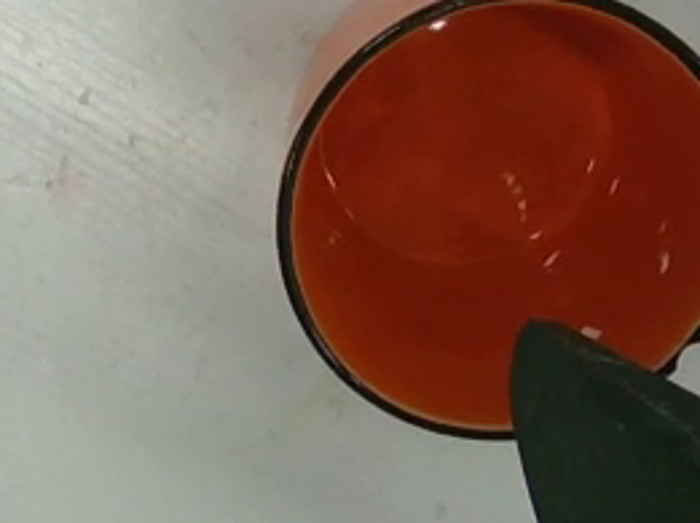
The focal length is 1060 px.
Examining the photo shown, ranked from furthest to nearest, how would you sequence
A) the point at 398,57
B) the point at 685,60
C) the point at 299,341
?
the point at 299,341
the point at 398,57
the point at 685,60

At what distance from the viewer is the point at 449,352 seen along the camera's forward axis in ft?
0.79

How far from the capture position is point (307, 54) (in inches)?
10.70

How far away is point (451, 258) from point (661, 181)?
66mm

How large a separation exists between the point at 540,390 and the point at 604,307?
102mm

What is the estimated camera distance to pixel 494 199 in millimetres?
283

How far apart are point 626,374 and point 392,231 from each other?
165 millimetres

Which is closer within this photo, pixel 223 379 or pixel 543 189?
pixel 543 189

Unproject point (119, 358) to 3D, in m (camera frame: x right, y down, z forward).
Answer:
(-0.067, 0.028, 0.301)

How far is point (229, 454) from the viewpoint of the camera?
31.3cm

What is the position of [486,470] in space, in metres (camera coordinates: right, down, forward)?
(0.039, 0.060, 0.317)

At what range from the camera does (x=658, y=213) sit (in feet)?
0.78

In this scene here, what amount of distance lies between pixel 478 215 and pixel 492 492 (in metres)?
0.09

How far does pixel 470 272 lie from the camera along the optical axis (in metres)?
0.28

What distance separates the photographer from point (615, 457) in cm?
11.6

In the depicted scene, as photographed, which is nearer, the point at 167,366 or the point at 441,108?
the point at 441,108

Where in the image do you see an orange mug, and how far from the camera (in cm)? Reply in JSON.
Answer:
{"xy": [510, 213], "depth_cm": 28.4}

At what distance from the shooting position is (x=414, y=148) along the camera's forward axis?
10.88 inches
